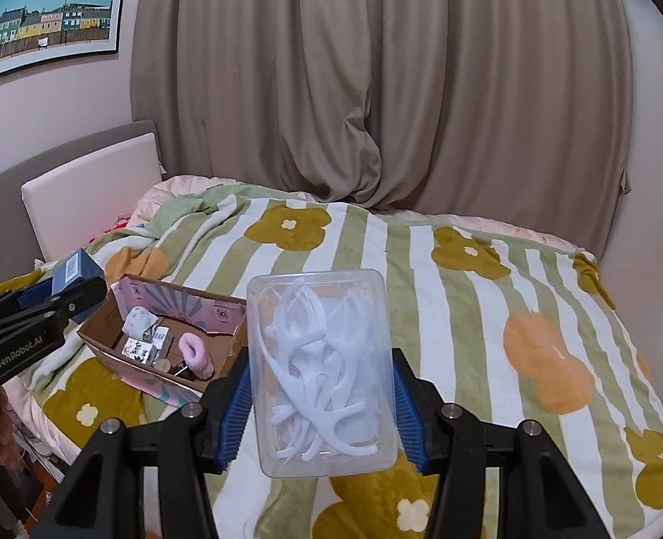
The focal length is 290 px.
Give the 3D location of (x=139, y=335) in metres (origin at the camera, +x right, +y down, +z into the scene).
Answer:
(-0.339, 0.114, 0.415)

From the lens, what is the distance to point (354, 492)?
275mm

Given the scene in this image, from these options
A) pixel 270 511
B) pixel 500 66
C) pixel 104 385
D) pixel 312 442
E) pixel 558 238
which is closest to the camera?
pixel 312 442

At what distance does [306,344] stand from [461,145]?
3.559 ft

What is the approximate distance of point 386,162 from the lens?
96.5cm

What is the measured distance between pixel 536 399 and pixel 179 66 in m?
1.65

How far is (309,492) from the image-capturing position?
27.6 centimetres

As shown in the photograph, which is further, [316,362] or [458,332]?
[458,332]

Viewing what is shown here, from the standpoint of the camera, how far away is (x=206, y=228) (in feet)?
2.59

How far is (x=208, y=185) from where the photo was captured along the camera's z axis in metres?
1.06

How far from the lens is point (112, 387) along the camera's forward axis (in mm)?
373

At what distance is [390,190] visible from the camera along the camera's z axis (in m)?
0.99

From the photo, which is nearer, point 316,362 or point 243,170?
point 316,362

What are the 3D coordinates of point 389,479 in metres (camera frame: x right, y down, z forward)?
(0.079, 0.270, 0.292)

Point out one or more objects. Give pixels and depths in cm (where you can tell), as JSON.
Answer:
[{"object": "pink fuzzy ring", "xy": [197, 354]}, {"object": "blue box", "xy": [76, 270], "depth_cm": 14.2}, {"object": "rolled sock", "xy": [139, 321], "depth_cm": 42.8}, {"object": "cardboard box", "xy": [99, 333], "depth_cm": 40.9}]

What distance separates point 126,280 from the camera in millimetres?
482

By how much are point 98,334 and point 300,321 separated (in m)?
0.54

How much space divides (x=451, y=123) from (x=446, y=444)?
107.3cm
